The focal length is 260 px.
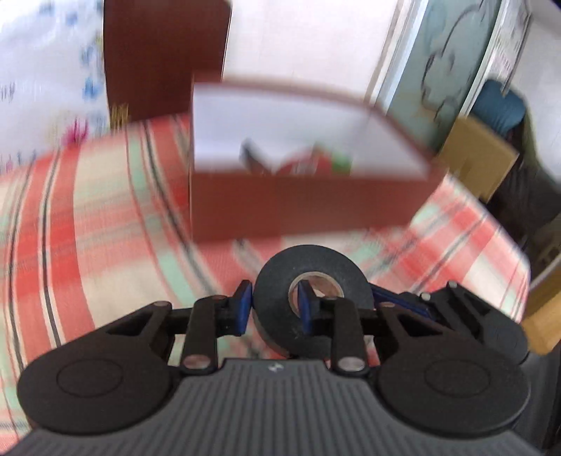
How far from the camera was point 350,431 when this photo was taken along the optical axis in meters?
0.036

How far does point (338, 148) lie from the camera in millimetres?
405

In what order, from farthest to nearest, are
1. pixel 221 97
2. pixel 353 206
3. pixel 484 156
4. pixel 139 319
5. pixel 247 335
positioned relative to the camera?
pixel 484 156 > pixel 221 97 > pixel 353 206 > pixel 247 335 > pixel 139 319

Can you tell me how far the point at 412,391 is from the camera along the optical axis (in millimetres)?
43

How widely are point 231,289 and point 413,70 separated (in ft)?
2.827

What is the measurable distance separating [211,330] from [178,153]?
0.298 m

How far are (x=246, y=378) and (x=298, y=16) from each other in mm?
562

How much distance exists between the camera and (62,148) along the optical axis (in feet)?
0.957

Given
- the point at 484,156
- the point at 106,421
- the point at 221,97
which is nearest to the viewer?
the point at 106,421

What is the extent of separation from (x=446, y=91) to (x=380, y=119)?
3.006ft

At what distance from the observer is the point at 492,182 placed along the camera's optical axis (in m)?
0.889

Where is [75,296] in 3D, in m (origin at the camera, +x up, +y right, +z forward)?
(-0.061, -0.168, 0.171)

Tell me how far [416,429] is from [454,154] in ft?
4.415

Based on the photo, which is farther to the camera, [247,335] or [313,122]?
[313,122]

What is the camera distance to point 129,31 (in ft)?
0.829

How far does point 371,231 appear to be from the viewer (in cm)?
30.3

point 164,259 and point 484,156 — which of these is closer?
point 164,259

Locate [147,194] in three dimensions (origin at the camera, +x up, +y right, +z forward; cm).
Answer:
(3.5, -14.0, 26.8)

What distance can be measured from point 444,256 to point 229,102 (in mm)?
347

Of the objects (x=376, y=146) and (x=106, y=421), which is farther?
(x=376, y=146)

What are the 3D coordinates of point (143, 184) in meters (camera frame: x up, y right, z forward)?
(0.048, -0.149, 0.275)

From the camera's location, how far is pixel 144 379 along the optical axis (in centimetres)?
5.1

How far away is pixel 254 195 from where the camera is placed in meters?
0.200
